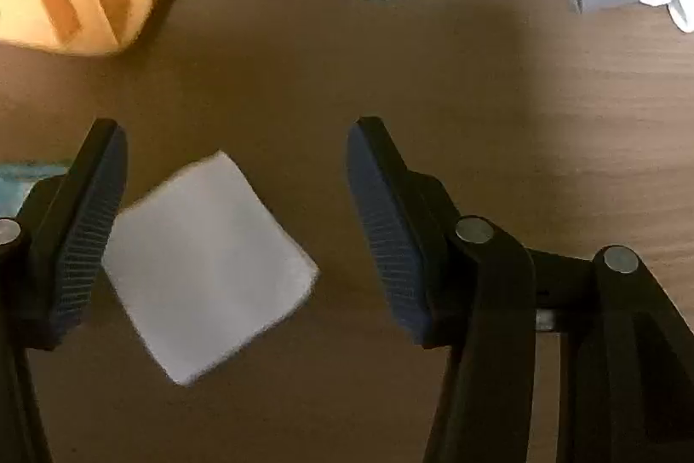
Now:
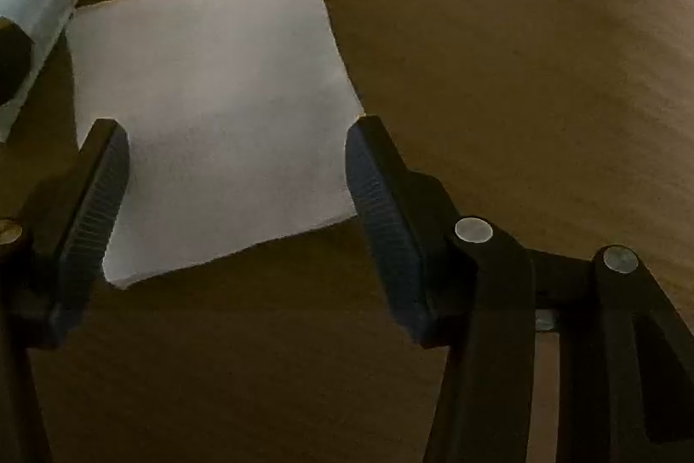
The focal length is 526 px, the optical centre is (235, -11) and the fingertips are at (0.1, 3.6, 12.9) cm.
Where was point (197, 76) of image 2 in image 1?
[180, 255]
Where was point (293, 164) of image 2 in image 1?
[258, 286]
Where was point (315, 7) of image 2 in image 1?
[245, 190]
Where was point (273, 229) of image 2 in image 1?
[251, 330]
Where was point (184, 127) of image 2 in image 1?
[180, 290]
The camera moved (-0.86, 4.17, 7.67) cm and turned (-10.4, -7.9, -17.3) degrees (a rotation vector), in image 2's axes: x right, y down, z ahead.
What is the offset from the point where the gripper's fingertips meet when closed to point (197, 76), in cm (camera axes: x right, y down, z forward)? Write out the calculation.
Same point in image 1: (180, 255)
Lens distortion: too large to triangulate
Estimated depth ≈ 13.7 cm
Right of the camera = (x − centre x) × depth ÷ focal length = (197 − 235) × 13.7 ÷ 526 = -1.0 cm
Down from the camera = (y − centre y) × depth ÷ focal length = (76 − (-11)) × 13.7 ÷ 526 = 2.3 cm
Offset = (right, down, depth) − fingertips = (-1.0, 2.3, 13.7) − (0.1, 3.6, 12.9) = (-1.1, -1.3, 0.8) cm
If I closed now, would that point be between the fingertips? maybe
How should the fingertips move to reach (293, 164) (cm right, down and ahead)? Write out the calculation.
Same point in image 1: (258, 286)
Lens distortion: too large to triangulate
Estimated depth ≈ 12.1 cm
Right of the camera ≈ 1.4 cm
Down from the camera ≈ 4.2 cm
Offset = (right, down, depth) − fingertips = (1.4, 4.2, 12.1) − (0.1, 3.6, 12.9) = (1.3, 0.6, -0.8) cm
If I closed now, would that point be between the fingertips? yes
